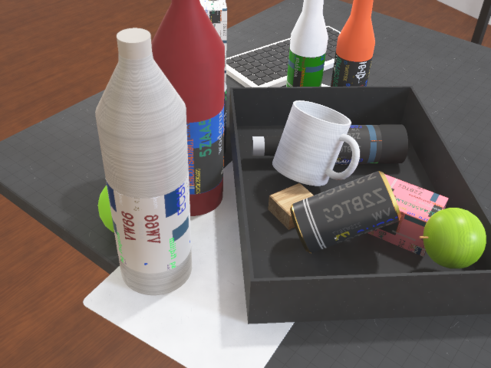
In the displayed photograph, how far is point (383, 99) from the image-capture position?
92.9 cm

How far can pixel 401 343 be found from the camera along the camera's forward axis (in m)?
0.63

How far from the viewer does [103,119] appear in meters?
0.53

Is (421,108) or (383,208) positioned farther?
(421,108)

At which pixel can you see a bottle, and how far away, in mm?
(146, 169), 544 mm

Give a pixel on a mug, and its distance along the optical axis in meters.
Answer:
[314,144], 0.741 meters

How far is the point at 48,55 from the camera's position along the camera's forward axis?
303.2 centimetres

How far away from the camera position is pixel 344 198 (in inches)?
26.19

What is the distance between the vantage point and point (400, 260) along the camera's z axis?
72.1 cm

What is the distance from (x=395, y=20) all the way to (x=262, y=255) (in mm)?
821

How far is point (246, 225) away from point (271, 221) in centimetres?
11.6

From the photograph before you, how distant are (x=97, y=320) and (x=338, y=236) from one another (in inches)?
49.72

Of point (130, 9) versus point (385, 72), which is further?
point (130, 9)

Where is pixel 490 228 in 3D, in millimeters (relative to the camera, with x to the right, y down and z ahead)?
(295, 53, 674)

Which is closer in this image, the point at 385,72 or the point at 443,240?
the point at 443,240

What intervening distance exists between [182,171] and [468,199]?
38.7 cm

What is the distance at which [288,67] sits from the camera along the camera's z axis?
0.94 metres

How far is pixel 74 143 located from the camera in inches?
35.21

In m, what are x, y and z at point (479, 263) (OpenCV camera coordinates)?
(0.294, 0.099, 0.702)
